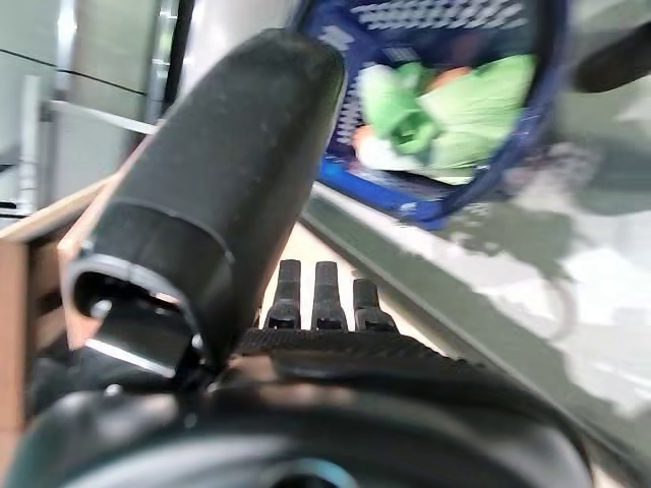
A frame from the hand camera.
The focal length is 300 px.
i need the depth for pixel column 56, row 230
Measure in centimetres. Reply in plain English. Pixel column 56, row 230 is at a depth of 66.4 centimetres.
